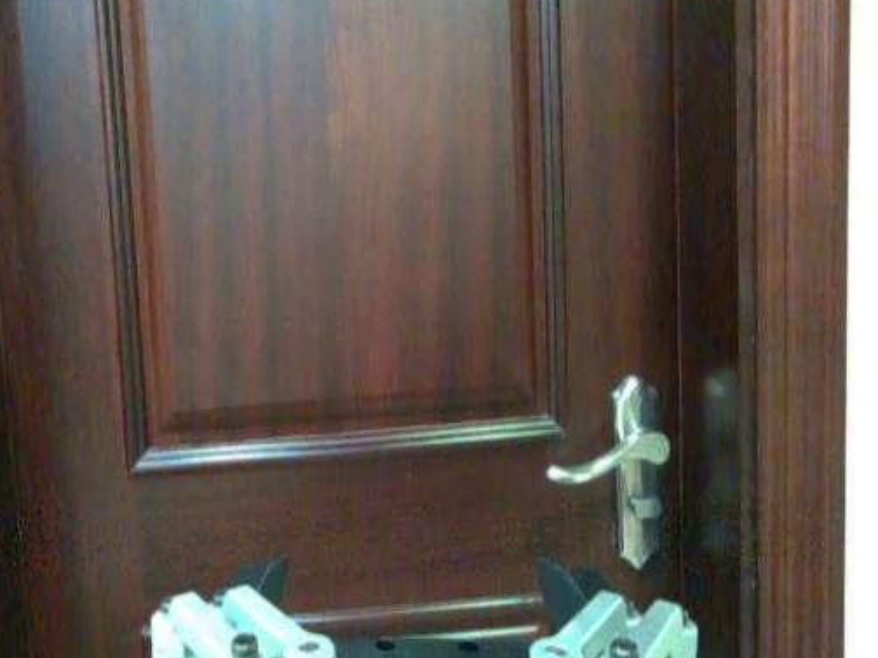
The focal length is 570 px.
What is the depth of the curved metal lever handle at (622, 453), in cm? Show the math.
Real size ~ 11.5 cm
Edge pixels: (548, 472), (670, 442)
Size in pixels = sqrt((670 - 548)**2 + (472 - 442)**2) = 126 px
Depth = focal length * real size / size in pixels = 570 * 11.5 / 126 = 52.0 cm
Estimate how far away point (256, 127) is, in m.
0.553
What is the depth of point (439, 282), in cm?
56.2
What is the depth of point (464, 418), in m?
0.570
